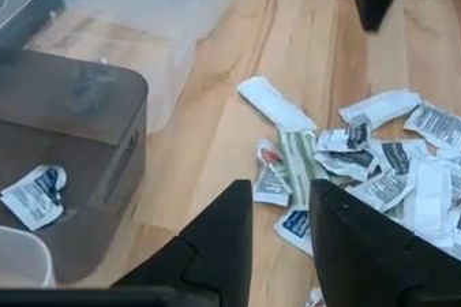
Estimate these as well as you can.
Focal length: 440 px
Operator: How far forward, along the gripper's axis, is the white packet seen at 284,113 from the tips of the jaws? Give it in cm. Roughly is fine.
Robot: 30
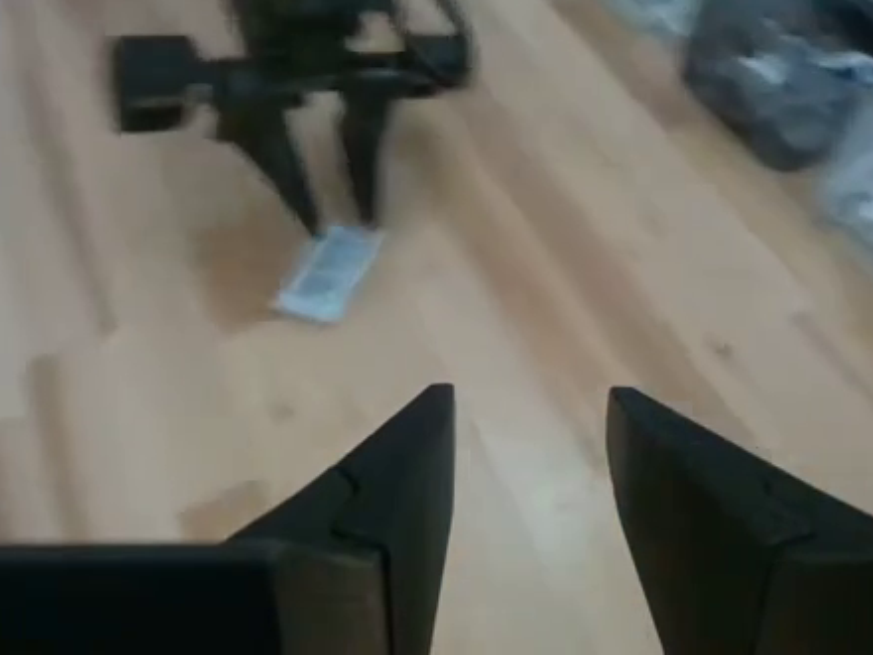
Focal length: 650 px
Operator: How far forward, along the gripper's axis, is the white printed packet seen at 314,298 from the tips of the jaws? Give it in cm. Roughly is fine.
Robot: 22
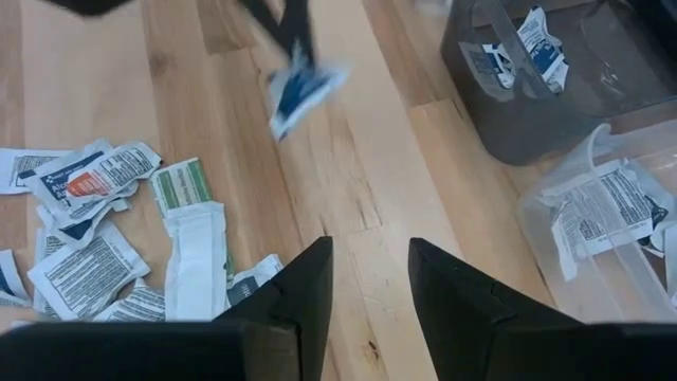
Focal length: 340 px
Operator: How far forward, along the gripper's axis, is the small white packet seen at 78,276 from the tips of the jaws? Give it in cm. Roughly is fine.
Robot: 7
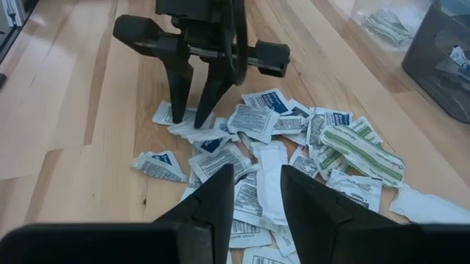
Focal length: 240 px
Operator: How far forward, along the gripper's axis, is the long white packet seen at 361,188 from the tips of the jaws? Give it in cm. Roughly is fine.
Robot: 9
